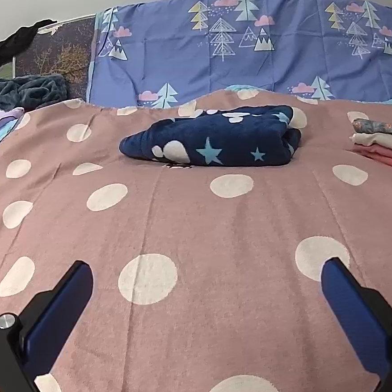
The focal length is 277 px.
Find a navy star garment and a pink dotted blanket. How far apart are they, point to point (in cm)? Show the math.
Navy star garment: pixel (212, 143), depth ≈ 52.4 cm
Pink dotted blanket: pixel (212, 233), depth ≈ 34.6 cm
Gap across the image ≈ 13.9 cm
Depth gap = 52.4 - 34.6 = 17.8 cm
Total distance = sqrt(gap across the image^2 + depth gap^2) = sqrt(13.9^2 + 17.8^2) = 22.6 cm
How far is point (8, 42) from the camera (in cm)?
95.0
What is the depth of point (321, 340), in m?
0.22
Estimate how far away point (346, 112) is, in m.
0.71
